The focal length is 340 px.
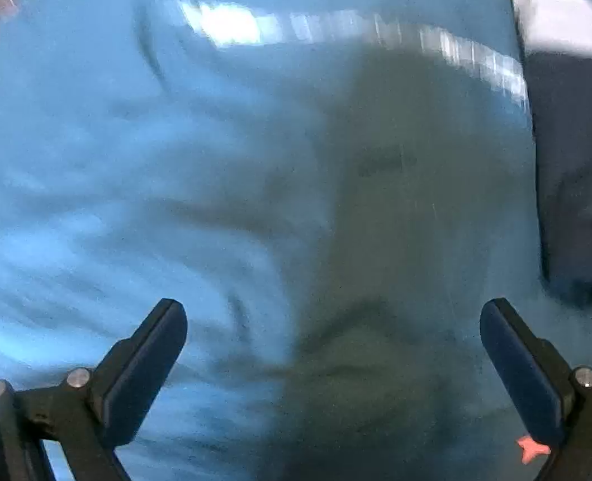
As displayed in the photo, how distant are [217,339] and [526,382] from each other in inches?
5.04

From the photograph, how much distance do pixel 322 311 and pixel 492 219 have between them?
108mm

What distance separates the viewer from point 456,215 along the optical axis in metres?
0.171

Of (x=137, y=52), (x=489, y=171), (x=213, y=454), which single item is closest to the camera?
(x=213, y=454)

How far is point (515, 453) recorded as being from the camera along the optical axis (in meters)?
0.134

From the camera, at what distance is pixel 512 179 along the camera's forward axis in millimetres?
178

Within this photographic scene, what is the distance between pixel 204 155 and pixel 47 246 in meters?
0.116

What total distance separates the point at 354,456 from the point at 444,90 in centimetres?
22.3

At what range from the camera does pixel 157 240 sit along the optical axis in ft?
0.553

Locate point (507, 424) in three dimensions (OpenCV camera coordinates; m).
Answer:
(0.111, 0.103, 0.141)

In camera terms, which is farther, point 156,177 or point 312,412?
point 156,177

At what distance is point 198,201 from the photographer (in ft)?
0.574

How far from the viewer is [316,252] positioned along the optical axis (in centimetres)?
16.9

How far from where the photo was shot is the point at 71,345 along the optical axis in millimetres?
158

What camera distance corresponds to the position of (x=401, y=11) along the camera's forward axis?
0.225m

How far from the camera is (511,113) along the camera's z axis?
0.192 metres

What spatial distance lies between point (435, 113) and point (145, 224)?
0.182 m

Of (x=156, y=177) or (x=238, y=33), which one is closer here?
(x=156, y=177)

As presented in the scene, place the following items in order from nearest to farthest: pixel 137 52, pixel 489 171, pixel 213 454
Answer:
pixel 213 454
pixel 489 171
pixel 137 52

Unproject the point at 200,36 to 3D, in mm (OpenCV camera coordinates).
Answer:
(-77, -153, 222)

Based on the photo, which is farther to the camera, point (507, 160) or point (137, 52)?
point (137, 52)

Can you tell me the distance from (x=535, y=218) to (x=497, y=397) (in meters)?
0.110

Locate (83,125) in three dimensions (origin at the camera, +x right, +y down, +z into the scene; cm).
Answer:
(-14.7, -7.4, 19.2)
